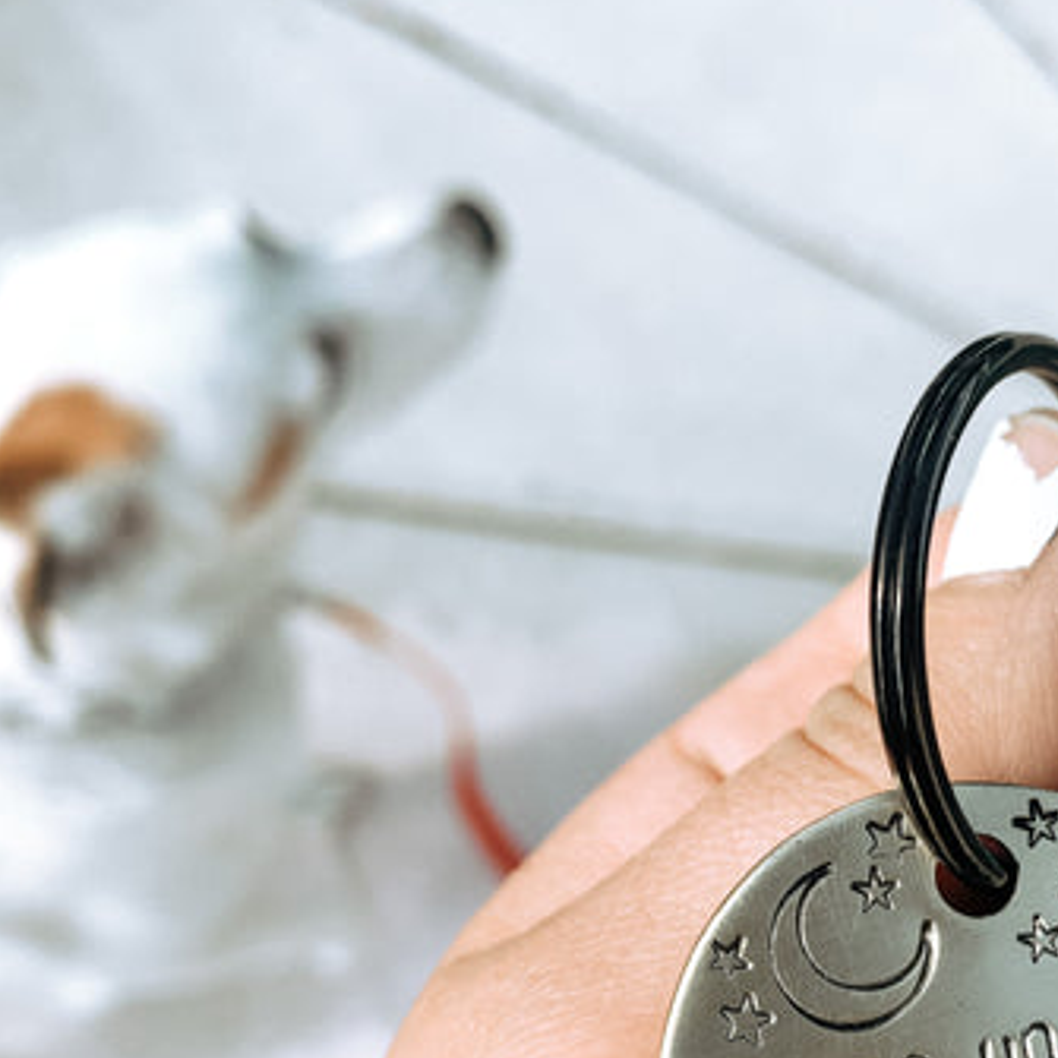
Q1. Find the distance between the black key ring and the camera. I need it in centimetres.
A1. 17.2 centimetres

